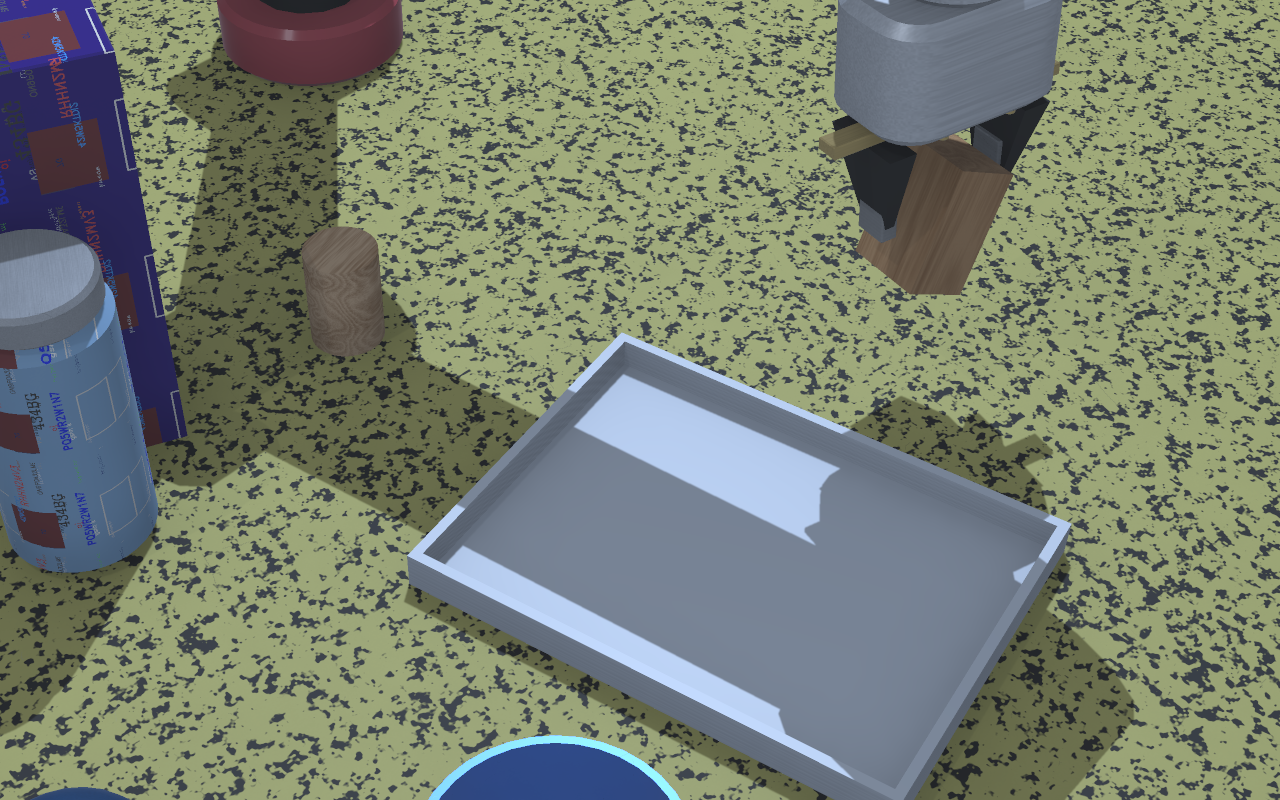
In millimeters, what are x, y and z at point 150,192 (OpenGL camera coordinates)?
(-247, 105, -940)

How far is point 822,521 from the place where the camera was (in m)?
0.783

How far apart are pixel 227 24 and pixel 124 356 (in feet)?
1.147

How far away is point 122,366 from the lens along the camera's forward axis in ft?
2.323

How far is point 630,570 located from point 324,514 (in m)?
0.132

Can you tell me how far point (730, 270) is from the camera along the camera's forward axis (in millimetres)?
908

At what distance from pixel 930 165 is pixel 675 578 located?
200 mm

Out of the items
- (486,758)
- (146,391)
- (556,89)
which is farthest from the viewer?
(556,89)

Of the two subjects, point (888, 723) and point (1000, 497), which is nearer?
point (888, 723)

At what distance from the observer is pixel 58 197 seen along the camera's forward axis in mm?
708

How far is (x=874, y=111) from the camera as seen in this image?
72.3cm

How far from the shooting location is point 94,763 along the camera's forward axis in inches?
27.03

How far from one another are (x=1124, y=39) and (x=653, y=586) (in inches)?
19.95

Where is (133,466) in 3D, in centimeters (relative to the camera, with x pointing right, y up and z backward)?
(-20.0, -2.6, -73.4)

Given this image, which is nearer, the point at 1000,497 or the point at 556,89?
the point at 1000,497

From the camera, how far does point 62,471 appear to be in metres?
0.708

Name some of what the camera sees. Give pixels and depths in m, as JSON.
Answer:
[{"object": "cylinder", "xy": [344, 290], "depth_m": 0.828}, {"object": "tray", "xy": [747, 569], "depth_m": 0.762}]

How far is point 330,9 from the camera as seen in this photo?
1.005 meters
